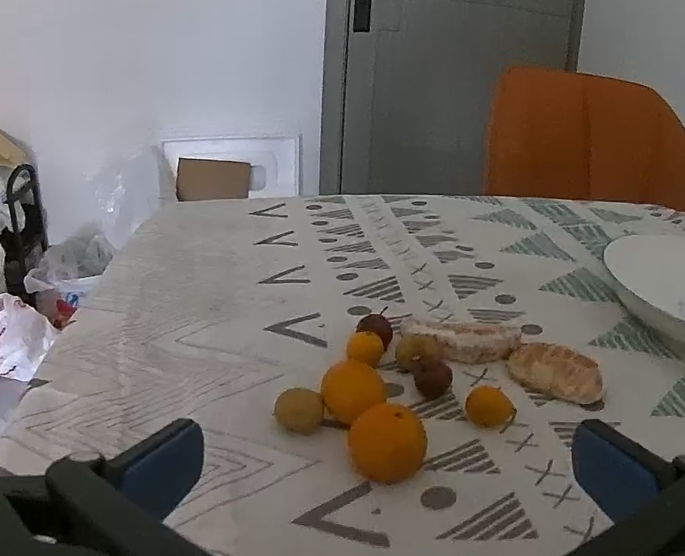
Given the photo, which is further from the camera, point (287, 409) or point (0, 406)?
point (0, 406)

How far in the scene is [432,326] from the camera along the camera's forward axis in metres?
0.39

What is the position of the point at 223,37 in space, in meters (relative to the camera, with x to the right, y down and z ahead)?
(-0.393, -0.767, 1.674)

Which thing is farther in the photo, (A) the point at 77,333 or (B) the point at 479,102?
(B) the point at 479,102

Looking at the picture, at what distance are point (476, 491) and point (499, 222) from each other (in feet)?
1.30

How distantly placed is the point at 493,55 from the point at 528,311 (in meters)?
1.59

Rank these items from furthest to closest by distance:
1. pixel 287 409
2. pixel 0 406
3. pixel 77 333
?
pixel 0 406
pixel 77 333
pixel 287 409

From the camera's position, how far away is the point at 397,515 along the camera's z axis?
262 mm

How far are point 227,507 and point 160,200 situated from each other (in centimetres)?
153.8

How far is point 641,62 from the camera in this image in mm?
1437

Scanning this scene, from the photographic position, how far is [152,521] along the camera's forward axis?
0.242ft

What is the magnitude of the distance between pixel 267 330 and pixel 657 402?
281mm

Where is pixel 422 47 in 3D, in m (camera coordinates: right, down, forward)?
(0.252, -0.764, 1.751)

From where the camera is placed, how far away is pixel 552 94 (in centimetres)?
93.6

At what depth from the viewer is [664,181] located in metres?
0.94

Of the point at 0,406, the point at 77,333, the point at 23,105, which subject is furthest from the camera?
the point at 23,105

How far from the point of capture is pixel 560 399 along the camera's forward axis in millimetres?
346

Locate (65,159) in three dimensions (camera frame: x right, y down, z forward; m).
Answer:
(-0.966, -0.408, 1.766)

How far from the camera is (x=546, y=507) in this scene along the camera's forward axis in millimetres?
261

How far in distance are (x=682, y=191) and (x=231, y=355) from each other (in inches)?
36.41

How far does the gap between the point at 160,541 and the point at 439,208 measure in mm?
618

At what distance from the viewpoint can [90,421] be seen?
0.31 m

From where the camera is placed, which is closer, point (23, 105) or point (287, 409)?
point (287, 409)
